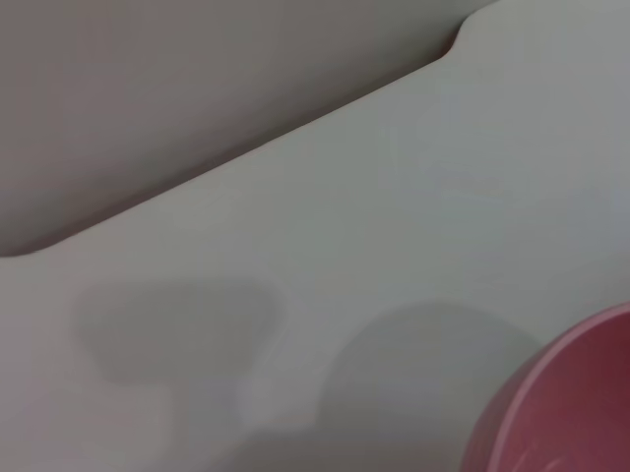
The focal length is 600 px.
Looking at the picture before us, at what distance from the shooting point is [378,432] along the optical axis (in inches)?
11.65

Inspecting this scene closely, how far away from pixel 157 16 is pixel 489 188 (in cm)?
21.9

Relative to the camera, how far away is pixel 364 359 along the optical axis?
0.314 metres

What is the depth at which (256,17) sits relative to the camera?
32.7 cm

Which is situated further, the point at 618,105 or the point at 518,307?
the point at 618,105

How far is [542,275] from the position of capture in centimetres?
35.0

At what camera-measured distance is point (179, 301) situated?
319 mm

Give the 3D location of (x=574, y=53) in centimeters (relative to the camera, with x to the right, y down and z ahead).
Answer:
(19.6, -13.7, 44.7)

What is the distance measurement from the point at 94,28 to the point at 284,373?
187 mm

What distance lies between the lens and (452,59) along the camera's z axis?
1.423 ft

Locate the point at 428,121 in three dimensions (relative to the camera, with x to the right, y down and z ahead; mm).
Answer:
(80, -78, 402)

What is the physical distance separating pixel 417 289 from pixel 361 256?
37 mm

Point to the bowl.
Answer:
(566, 403)

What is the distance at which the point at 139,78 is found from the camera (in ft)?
1.029

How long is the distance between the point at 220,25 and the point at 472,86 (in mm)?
192

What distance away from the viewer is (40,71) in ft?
0.901
